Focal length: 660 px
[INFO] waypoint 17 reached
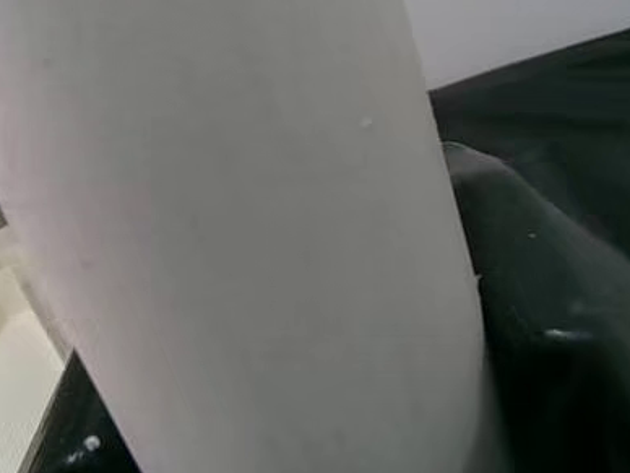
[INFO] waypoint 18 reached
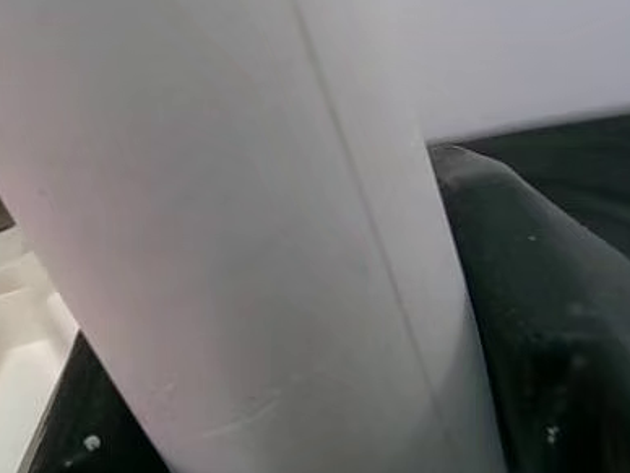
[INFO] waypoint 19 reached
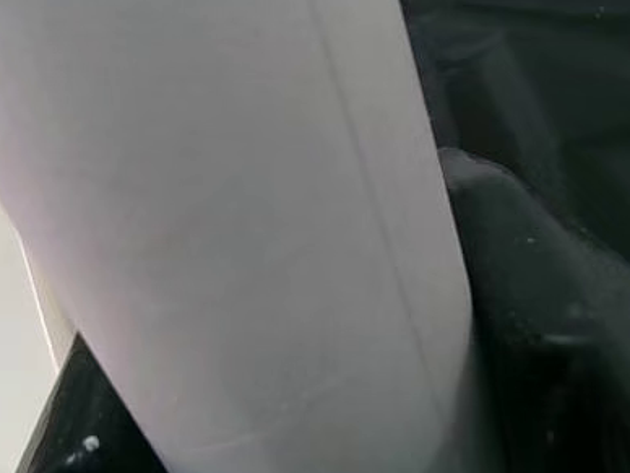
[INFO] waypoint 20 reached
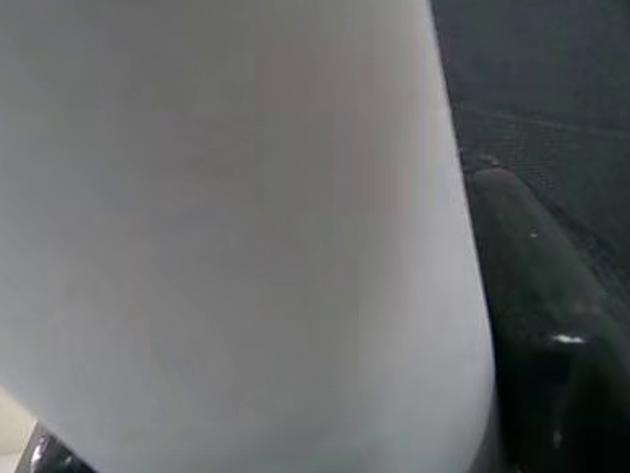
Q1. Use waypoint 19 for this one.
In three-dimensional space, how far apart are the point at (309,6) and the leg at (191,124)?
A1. roughly 1.7 centimetres

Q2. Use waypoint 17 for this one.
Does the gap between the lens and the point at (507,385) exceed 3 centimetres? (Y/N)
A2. Y

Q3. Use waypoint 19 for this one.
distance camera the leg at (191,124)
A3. Around 6.2 centimetres.

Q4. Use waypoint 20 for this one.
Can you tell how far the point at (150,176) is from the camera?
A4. 5.9 centimetres or so.

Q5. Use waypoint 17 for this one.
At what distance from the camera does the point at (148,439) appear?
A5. It's 5.8 centimetres away.

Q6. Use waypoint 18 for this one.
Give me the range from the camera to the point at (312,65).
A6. Roughly 6.4 centimetres.

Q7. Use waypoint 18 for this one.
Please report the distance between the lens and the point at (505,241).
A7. About 6.4 centimetres.

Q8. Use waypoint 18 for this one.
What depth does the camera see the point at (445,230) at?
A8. I'd estimate 6.3 centimetres.

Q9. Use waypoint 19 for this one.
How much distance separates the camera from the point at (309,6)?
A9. 6.5 centimetres or so.

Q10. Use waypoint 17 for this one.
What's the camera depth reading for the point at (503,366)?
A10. Somewhere near 6.0 centimetres.

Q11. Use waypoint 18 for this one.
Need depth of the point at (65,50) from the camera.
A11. I'd estimate 5.8 centimetres.

